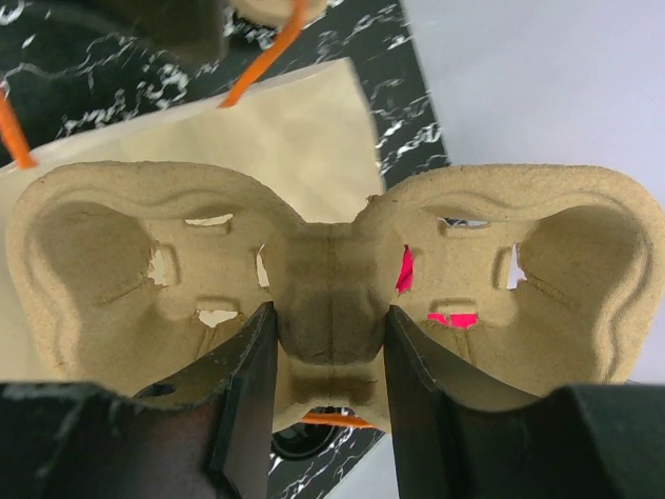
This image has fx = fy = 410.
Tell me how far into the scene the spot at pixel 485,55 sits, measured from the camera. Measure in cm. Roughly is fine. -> 49 cm
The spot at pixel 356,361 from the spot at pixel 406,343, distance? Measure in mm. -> 42 mm
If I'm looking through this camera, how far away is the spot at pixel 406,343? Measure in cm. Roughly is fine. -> 10 cm
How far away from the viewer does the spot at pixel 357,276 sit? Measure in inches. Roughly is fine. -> 5 in
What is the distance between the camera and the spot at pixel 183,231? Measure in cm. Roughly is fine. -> 16 cm
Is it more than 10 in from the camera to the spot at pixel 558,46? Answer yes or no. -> yes
